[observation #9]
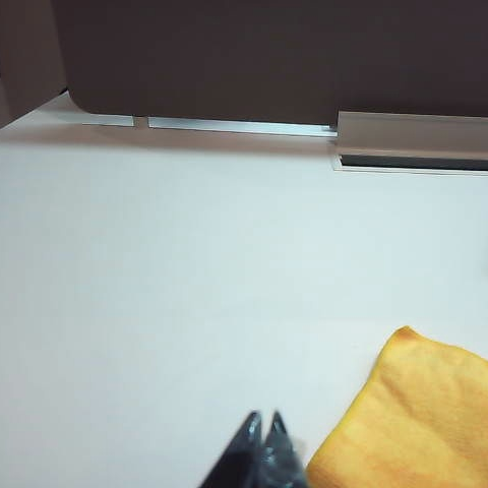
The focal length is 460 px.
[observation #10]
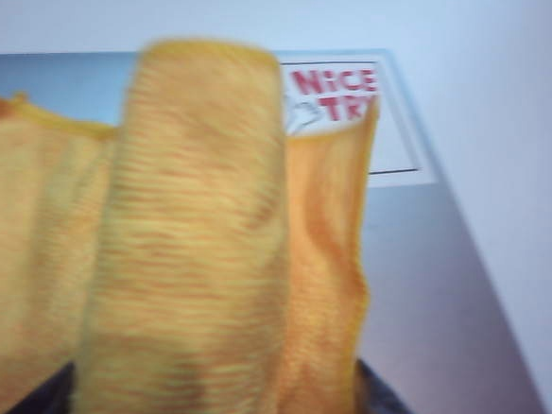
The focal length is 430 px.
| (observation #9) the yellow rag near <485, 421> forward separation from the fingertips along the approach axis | 120 millimeters |
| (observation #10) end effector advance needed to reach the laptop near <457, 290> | 83 millimeters |
